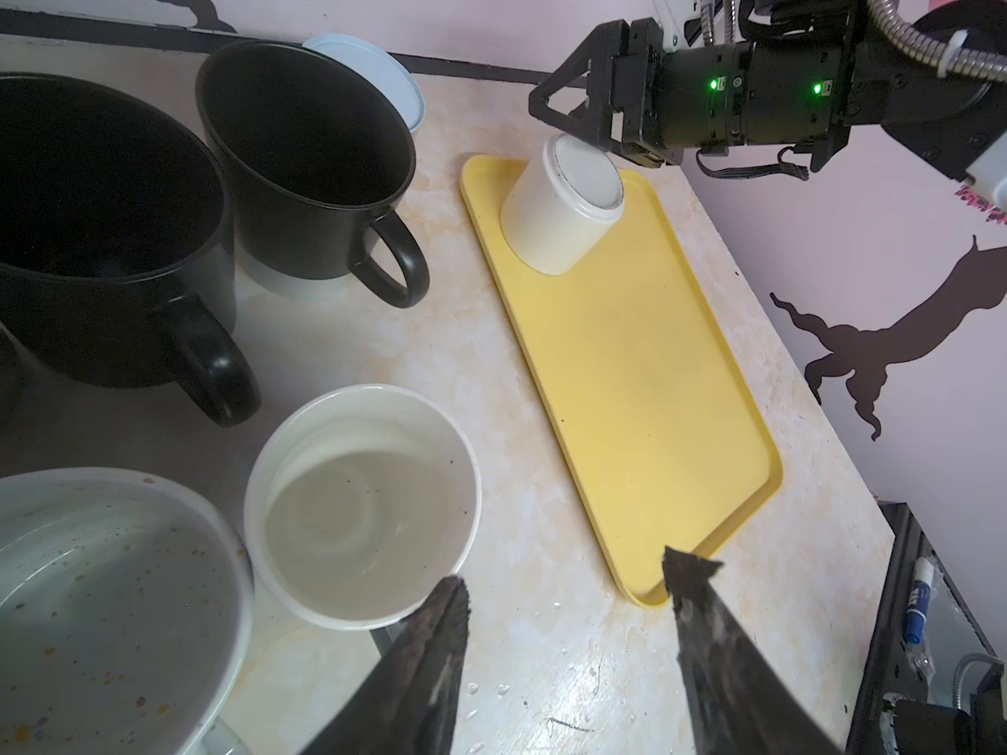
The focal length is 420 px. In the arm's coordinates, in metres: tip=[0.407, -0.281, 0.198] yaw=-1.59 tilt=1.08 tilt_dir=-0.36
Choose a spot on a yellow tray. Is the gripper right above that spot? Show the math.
Yellow tray: pixel (675, 465)
Spot straight below the gripper: (382, 614)
Error right in the image ≈ 0.237 m
Error up in the image ≈ 0.113 m
Image right, in the arm's axes = (cos(yaw), sin(yaw)) = (cos(-1.59), sin(-1.59)) = (-0.019, -1.000)
Image up, in the arm's axes = (-sin(yaw), cos(yaw)) = (1.000, -0.019)
Move = error right * image right + error up * image up = 0.237 * (-0.019, -1.000) + 0.113 * (1.000, -0.019) = (0.108, -0.239) m
Goal = tip + move = (0.407, -0.281) + (0.108, -0.239) = (0.515, -0.520) m
Distance to move = sqrt(0.108^2 + (-0.239)^2) = 0.262 m
Lined up (within 0.02 m)? 0.262 >= 0.02, so no
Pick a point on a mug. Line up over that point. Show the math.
Mug: pixel (92, 197)
Spot straight below the gripper: (382, 614)
Error right in the image ≈ -0.163 m
Error up in the image ≈ 0.147 m
Image right, in the arm's axes = (cos(yaw), sin(yaw)) = (cos(-1.59), sin(-1.59)) = (-0.019, -1.000)
Image up, in the arm's axes = (-sin(yaw), cos(yaw)) = (1.000, -0.019)
Move = error right * image right + error up * image up = -0.163 * (-0.019, -1.000) + 0.147 * (1.000, -0.019) = (0.150, 0.160) m
Goal = tip + move = (0.407, -0.281) + (0.150, 0.160) = (0.557, -0.121) m
Distance to move = sqrt(0.150^2 + 0.160^2) = 0.219 m
Lined up to begin with (within 0.02 m)? 0.219 >= 0.02, so no
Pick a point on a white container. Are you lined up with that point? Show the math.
White container: pixel (562, 208)
Spot straight below the gripper: (382, 614)
Error right in the image ≈ 0.067 m
Error up in the image ≈ 0.260 m
Image right, in the arm's axes = (cos(yaw), sin(yaw)) = (cos(-1.59), sin(-1.59)) = (-0.019, -1.000)
Image up, in the arm's axes = (-sin(yaw), cos(yaw)) = (1.000, -0.019)
Move = error right * image right + error up * image up = 0.067 * (-0.019, -1.000) + 0.260 * (1.000, -0.019) = (0.259, -0.072) m
Goal = tip + move = (0.407, -0.281) + (0.259, -0.072) = (0.666, -0.353) m
Distance to move = sqrt(0.259^2 + (-0.072)^2) = 0.269 m
Lined up (within 0.02 m)? 0.269 >= 0.02, so no
